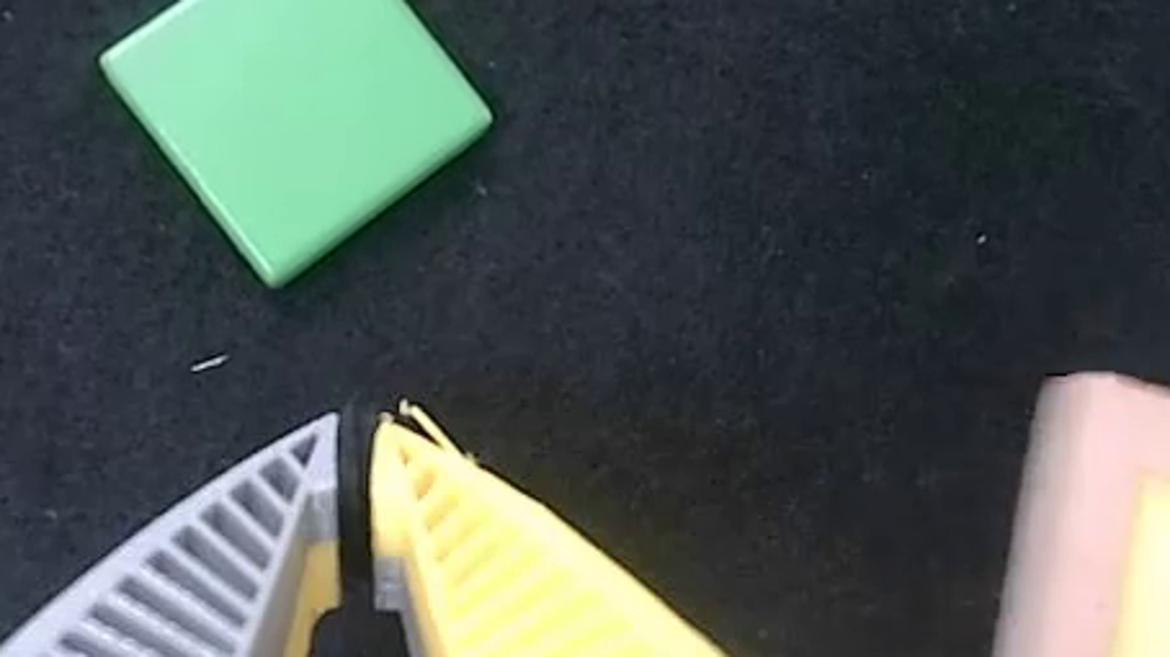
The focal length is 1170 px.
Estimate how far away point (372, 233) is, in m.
0.150
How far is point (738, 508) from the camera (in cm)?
15.1
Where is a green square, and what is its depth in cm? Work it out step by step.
Pixel: (292, 94)
Opposite edges: (184, 178), (409, 5)
Apparent size = √((409 - 184)² + (178 - 5)²) = 284 px
Real size ≈ 3.5 cm
Depth = focal length · real size / apparent size = 1170 · 3.5 / 284 = 14.4 cm
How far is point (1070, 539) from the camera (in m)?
0.151
